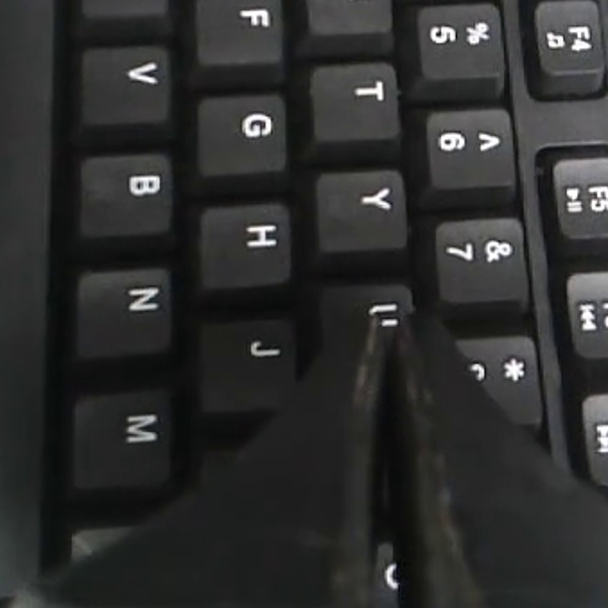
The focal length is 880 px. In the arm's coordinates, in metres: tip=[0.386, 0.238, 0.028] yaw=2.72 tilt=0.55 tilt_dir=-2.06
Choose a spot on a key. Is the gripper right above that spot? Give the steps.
Key: pixel (121, 305)
Where the gripper would land: (379, 414)
Error right in the image ≈ -0.041 m
Error up in the image ≈ 0.016 m
Image right, in the arm's axes = (cos(yaw), sin(yaw)) = (cos(2.72), sin(2.72)) = (-0.912, 0.409)
Image up, in the arm's axes = (-sin(yaw), cos(yaw)) = (-0.409, -0.912)
Move = error right * image right + error up * image up = -0.041 * (-0.912, 0.409) + 0.016 * (-0.409, -0.912) = (0.031, -0.031) m
Target = tip + move = (0.386, 0.238) + (0.031, -0.031) = (0.417, 0.207) m
Length of the move = sqrt(0.031^2 + (-0.031)^2) = 0.044 m
Lined up (within 0.02 m)? 0.044 >= 0.02, so no
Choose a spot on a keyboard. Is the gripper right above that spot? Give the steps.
Keyboard: pixel (241, 72)
Where the gripper would land: (379, 414)
Error right in the image ≈ -0.025 m
Error up in the image ≈ 0.056 m
Image right, in the arm's axes = (cos(yaw), sin(yaw)) = (cos(2.72), sin(2.72)) = (-0.912, 0.409)
Image up, in the arm's axes = (-sin(yaw), cos(yaw)) = (-0.409, -0.912)
Move = error right * image right + error up * image up = -0.025 * (-0.912, 0.409) + 0.056 * (-0.409, -0.912) = (0.000, -0.061) m
Target = tip + move = (0.386, 0.238) + (0.000, -0.061) = (0.386, 0.177) m
Length of the move = sqrt(0.000^2 + (-0.061)^2) = 0.061 m
Lined up (within 0.02 m)? 0.061 >= 0.02, so no
